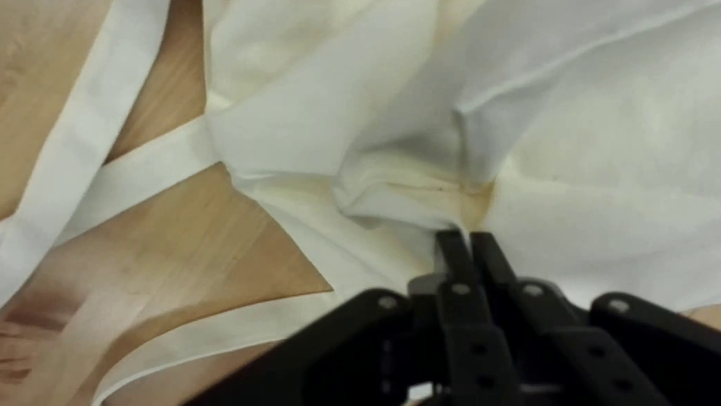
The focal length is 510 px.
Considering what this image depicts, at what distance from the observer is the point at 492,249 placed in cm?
15.1

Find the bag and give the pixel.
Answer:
(640, 170)

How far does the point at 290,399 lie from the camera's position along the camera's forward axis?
8.8cm

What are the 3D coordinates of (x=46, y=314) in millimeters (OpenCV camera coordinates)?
(-163, 58, 270)

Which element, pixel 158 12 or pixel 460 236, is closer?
pixel 460 236

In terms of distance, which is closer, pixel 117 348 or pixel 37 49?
pixel 37 49

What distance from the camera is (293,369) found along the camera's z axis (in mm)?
95

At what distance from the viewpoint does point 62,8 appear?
0.219 meters

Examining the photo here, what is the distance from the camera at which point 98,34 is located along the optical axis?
0.742 feet

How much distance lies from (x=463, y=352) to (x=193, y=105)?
0.653 feet

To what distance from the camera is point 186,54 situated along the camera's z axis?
239 mm

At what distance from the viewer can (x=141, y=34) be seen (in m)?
0.230

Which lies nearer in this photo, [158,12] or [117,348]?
[158,12]

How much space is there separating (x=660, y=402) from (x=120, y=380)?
288mm

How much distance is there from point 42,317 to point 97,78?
0.428 ft

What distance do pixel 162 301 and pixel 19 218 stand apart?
81 mm

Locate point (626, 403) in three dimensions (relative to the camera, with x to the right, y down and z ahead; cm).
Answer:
(4.2, 3.2, 7.9)

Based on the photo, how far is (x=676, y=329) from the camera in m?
0.108
